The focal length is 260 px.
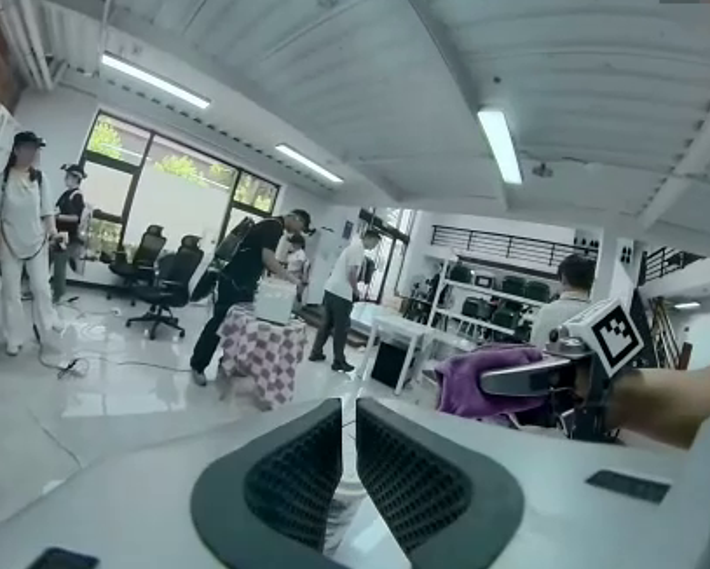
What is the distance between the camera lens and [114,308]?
8.952 ft

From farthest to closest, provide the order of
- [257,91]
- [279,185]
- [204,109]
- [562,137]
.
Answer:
[279,185], [204,109], [257,91], [562,137]

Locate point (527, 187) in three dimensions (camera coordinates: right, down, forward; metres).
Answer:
(2.567, -1.414, 3.386)

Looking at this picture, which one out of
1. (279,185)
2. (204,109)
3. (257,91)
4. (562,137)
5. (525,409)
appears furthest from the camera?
(279,185)

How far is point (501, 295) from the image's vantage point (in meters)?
3.388

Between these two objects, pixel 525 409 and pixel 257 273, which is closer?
pixel 525 409

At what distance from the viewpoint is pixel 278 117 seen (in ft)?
9.109

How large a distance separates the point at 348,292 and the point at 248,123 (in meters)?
3.036

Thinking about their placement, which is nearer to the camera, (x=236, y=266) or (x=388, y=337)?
(x=236, y=266)

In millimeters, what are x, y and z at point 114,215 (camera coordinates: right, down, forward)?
(-3960, -1108, 3334)

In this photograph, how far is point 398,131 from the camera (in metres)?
2.957

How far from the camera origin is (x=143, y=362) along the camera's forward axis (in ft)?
6.488

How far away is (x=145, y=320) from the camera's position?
2.608 metres

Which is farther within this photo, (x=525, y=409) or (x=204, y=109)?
(x=204, y=109)

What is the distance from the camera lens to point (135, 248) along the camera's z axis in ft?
12.147

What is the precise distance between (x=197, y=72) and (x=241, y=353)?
277.6 centimetres

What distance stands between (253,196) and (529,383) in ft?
19.109

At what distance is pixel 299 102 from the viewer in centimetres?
274.0

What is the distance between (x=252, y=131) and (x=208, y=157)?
1.142 m

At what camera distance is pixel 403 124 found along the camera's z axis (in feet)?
9.107

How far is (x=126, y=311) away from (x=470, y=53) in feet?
15.035

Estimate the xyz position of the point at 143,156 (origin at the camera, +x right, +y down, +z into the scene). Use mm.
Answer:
(-3542, -2139, 3419)

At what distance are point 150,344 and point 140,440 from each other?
4.724 ft
